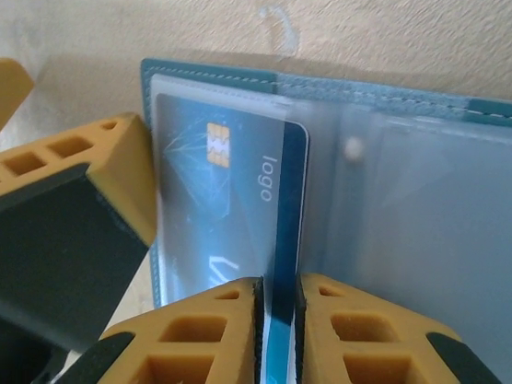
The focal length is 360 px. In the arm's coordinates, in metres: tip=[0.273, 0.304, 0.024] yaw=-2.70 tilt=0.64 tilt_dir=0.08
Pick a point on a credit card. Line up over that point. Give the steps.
Credit card: at (225, 209)
Going straight down, the gripper lands at: (288, 284)
Gap right in the picture ≈ -0.024 m
Gap up in the picture ≈ 0.016 m
Picture right, in the arm's axes = (cos(yaw), sin(yaw)) = (cos(-2.70), sin(-2.70)) = (-0.904, -0.427)
Picture up, in the arm's axes = (-sin(yaw), cos(yaw)) = (0.427, -0.904)
Move = gap right × picture right + gap up × picture up = -0.024 × (-0.904, -0.427) + 0.016 × (0.427, -0.904) = (0.029, -0.004) m
New position = tip + move = (0.273, 0.304) + (0.029, -0.004) = (0.302, 0.300) m
Distance to move = √(0.029² + (-0.004)²) = 0.029 m
Lined up before moving (within 0.02 m)? 0.029 ≥ 0.02, so no
